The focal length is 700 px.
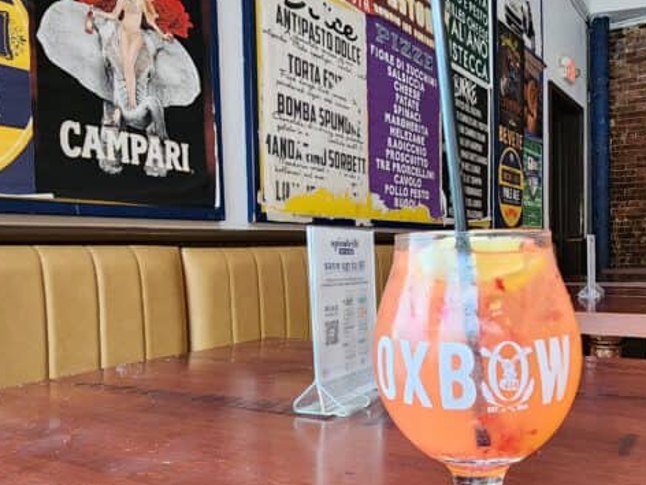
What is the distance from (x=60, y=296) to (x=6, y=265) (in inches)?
5.4

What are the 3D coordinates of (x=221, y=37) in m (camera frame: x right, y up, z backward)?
(-0.29, 0.62, -2.21)

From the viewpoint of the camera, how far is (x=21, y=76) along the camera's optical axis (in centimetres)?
165

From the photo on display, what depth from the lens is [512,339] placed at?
390 mm

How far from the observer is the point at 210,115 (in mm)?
2126

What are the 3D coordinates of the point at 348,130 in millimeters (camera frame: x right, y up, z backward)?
(110, 428, -2743)

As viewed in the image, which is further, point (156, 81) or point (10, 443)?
point (156, 81)

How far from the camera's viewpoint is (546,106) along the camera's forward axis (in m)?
5.28

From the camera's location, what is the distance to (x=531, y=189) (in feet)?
15.8

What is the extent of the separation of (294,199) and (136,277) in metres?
0.77

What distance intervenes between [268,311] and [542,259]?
5.93ft

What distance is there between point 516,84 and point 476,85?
0.74 meters

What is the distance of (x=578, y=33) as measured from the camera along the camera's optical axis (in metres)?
6.33

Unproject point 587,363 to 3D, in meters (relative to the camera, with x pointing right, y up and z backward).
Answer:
(0.42, -0.19, -1.06)

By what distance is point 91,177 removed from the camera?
1.81 m

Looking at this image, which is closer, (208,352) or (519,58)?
(208,352)

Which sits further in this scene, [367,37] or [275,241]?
[367,37]

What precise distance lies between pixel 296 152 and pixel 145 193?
0.68 m

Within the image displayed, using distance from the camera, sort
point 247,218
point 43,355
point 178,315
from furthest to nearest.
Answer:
point 247,218 > point 178,315 > point 43,355

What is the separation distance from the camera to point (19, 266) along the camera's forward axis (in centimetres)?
160

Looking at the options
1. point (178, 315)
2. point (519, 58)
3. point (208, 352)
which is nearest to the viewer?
point (208, 352)

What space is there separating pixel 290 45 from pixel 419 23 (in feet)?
3.51

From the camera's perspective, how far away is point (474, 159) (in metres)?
3.81
